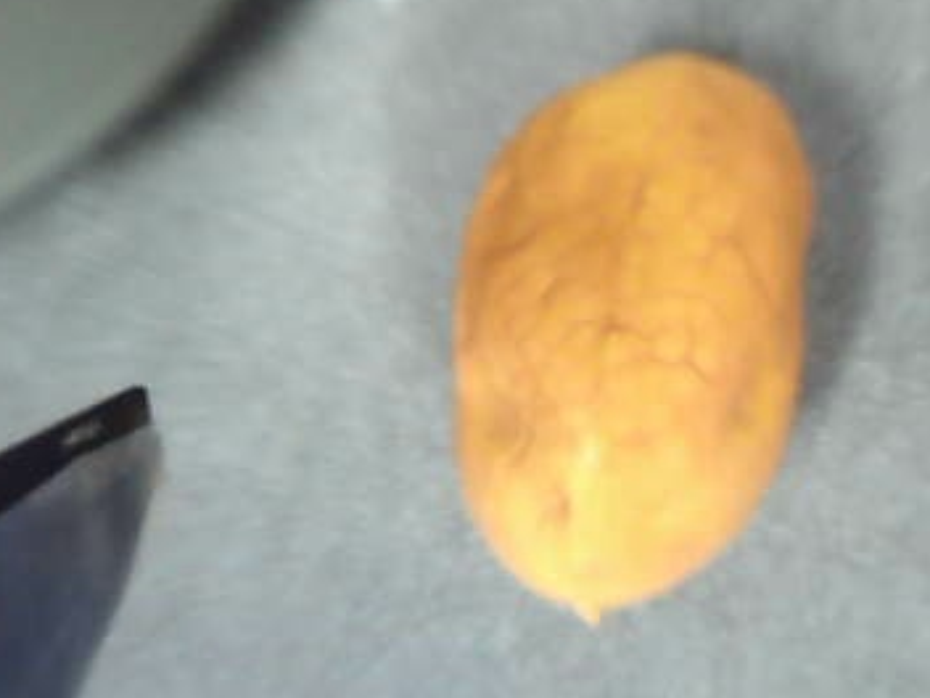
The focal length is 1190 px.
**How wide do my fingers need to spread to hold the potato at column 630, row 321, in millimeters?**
Around 56 millimeters across.

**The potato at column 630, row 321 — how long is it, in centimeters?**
8.8 centimeters end to end.

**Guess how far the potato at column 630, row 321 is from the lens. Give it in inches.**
Its depth is about 7.0 inches.

